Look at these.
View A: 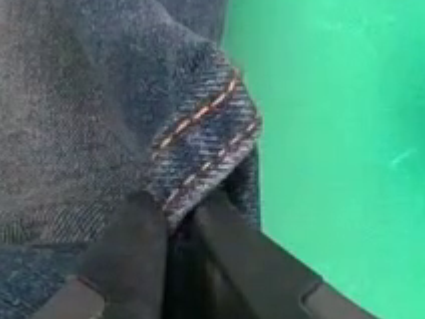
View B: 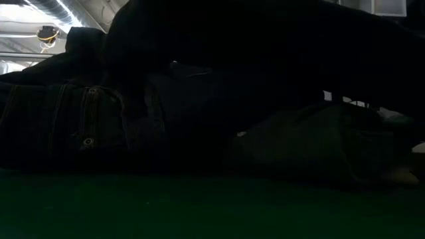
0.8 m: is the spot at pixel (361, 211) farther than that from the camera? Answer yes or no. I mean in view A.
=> No.
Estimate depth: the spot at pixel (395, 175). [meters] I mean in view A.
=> 0.382 m.
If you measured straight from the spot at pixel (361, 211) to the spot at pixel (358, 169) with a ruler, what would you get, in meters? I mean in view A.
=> 0.024 m.
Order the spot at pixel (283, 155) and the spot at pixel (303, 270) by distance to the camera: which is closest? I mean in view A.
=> The spot at pixel (303, 270).
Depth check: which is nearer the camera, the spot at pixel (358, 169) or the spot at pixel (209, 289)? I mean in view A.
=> The spot at pixel (209, 289).
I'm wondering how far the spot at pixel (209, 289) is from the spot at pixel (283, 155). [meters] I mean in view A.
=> 0.298 m.
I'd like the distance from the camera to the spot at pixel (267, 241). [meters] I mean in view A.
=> 0.089 m.
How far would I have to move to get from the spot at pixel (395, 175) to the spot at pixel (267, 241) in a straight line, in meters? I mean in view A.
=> 0.308 m.
